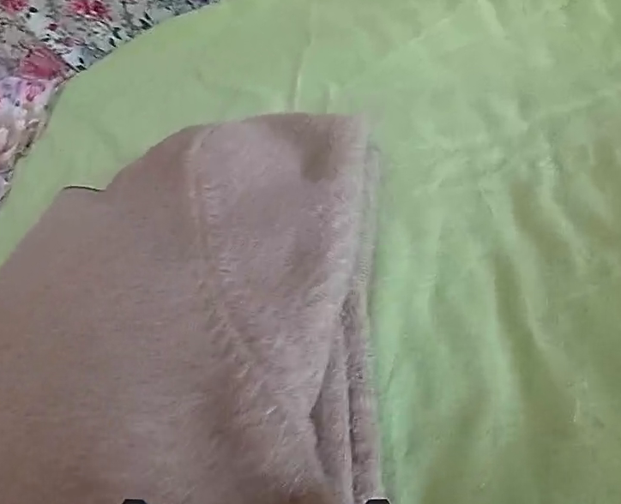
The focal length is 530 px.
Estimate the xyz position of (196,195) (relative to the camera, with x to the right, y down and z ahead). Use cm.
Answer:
(-5.1, -2.7, 23.9)

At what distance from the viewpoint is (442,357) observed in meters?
0.18

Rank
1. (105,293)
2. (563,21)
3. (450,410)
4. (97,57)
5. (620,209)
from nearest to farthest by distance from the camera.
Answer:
(450,410) < (620,209) < (105,293) < (563,21) < (97,57)

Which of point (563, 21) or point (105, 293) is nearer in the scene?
point (105, 293)

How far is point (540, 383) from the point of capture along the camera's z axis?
15.7 cm

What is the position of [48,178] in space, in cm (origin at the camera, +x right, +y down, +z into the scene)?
(-26.9, -8.9, 50.6)

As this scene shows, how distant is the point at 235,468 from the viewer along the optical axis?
5.19 inches

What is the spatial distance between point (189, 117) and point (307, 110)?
0.379ft

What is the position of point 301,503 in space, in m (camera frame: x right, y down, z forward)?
(-0.001, 0.061, 0.118)

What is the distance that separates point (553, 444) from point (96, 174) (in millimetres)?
427

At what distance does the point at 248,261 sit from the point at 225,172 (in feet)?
0.22

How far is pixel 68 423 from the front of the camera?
0.17 meters

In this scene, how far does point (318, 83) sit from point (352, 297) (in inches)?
8.68

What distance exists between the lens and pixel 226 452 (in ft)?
0.44

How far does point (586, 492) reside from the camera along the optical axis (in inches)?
4.80

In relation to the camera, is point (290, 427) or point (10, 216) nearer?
point (290, 427)

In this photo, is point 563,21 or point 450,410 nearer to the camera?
point 450,410

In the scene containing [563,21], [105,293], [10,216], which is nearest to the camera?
[105,293]

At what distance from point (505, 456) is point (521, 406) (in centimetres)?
1.8

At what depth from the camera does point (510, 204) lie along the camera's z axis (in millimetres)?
225

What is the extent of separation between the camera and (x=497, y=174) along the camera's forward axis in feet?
0.79

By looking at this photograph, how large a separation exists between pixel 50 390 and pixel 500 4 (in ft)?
1.15

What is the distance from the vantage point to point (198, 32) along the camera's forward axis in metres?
0.48
